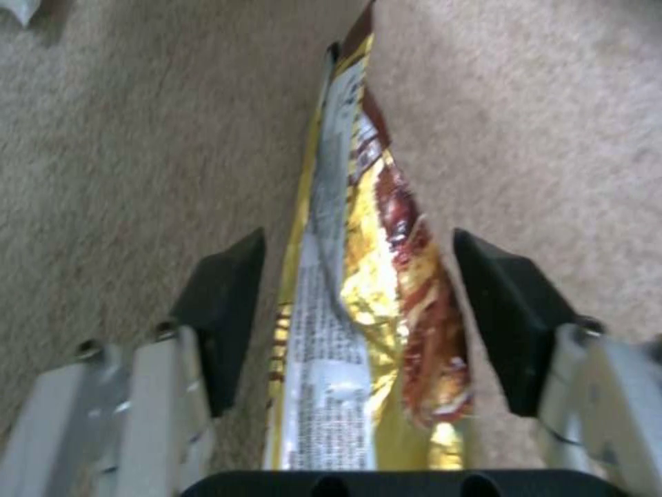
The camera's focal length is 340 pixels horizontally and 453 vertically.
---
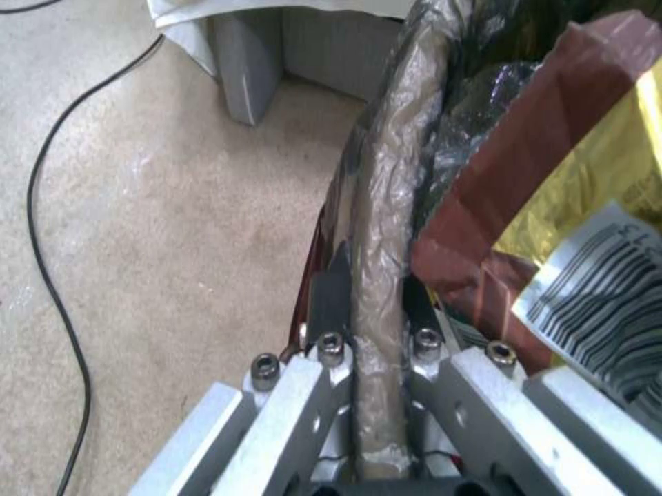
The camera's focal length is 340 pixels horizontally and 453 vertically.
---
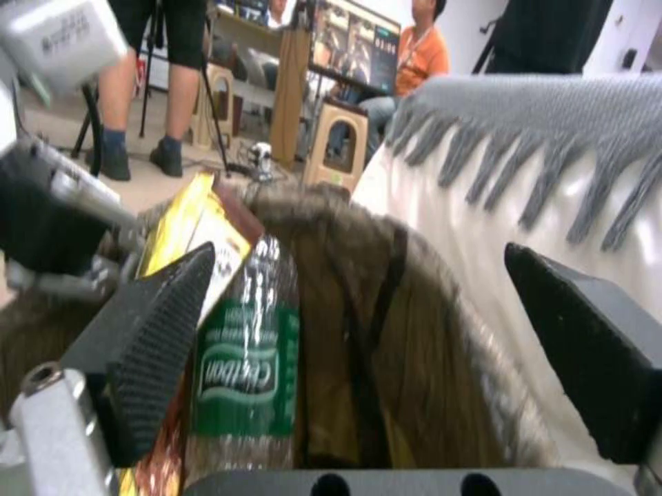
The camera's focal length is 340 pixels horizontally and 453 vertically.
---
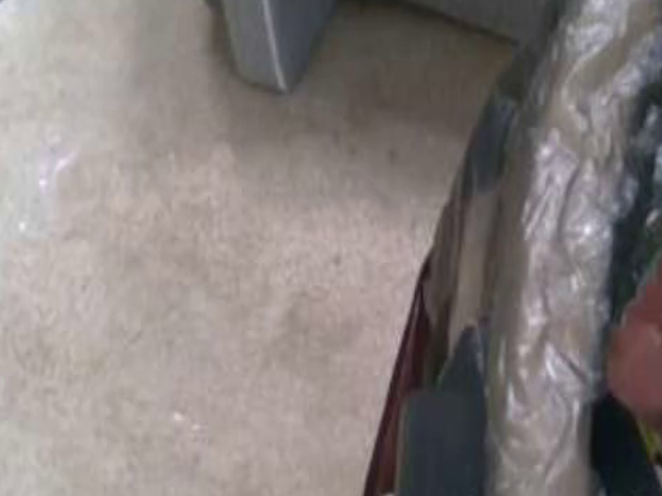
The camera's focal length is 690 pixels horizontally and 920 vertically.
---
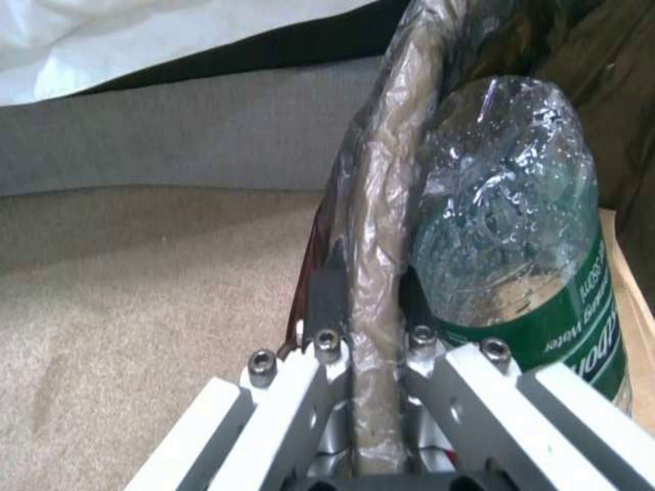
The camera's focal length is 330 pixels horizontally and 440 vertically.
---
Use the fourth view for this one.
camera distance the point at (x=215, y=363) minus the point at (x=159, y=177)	-9.6 centimetres
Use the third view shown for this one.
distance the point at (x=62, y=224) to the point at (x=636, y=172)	46.4 centimetres
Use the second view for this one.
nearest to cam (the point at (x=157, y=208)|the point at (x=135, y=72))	the point at (x=157, y=208)
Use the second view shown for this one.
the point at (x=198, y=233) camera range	49.3 centimetres
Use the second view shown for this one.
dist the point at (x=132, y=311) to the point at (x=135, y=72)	41.4 centimetres
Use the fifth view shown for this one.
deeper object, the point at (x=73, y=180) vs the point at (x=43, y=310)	the point at (x=73, y=180)
